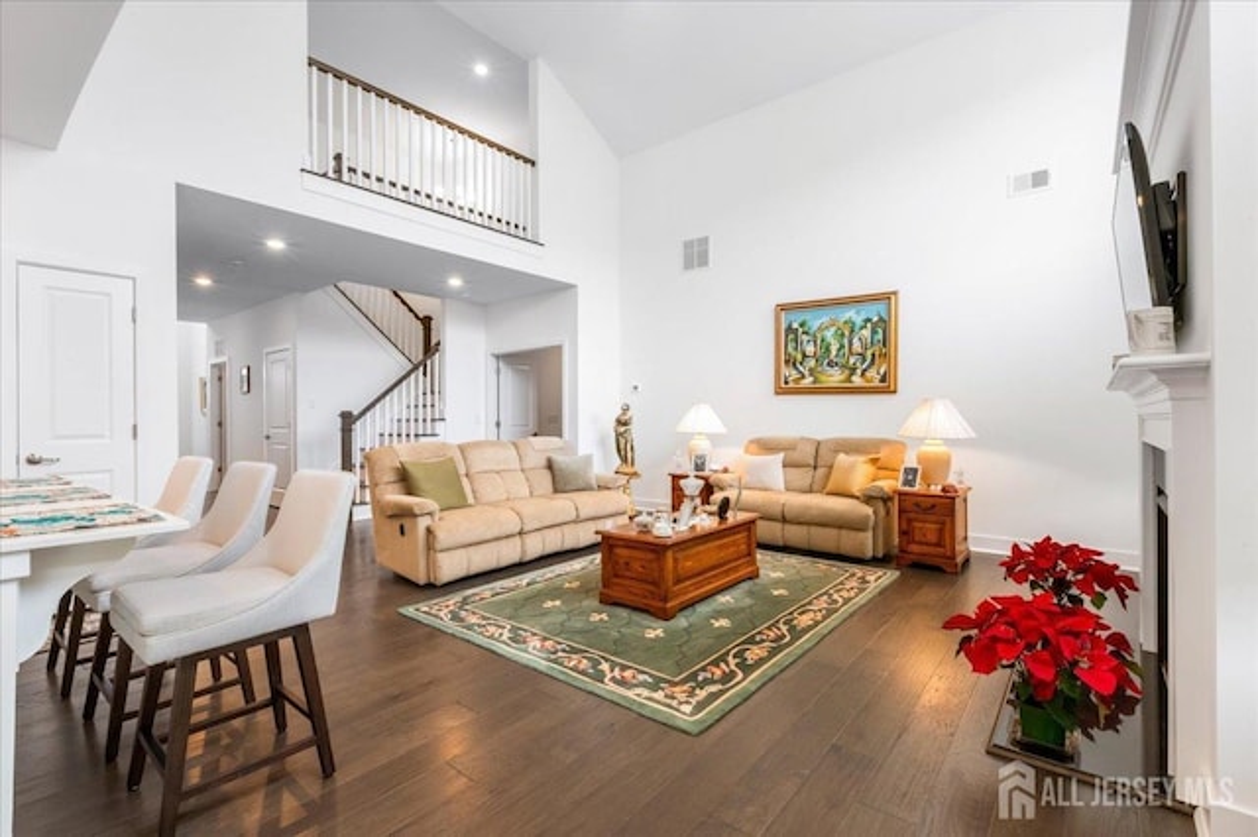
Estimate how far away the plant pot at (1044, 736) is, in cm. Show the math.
Edges: (1013, 723), (1076, 742)
Actual span ≈ 21.9 cm
Span in pixels = √((1076 - 1013)² + (742 - 723)²) = 66 px
Focal length ≈ 570 px
Depth = focal length · actual span / span in pixels = 570 · 21.9 / 66 = 189.1 cm
